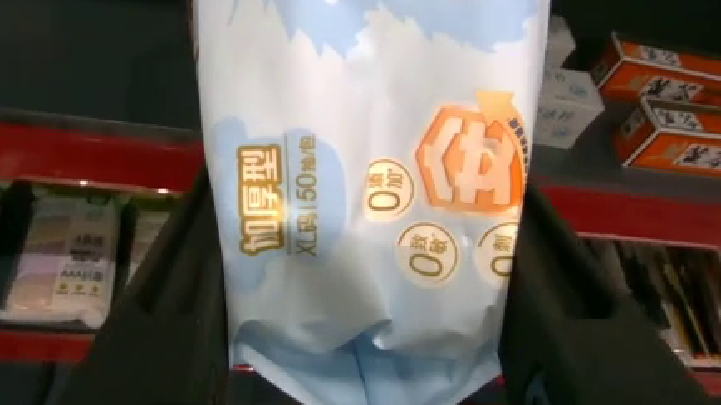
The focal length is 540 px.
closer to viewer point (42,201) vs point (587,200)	point (587,200)
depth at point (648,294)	91.0 cm
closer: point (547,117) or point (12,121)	point (12,121)
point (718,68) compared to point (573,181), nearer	point (573,181)
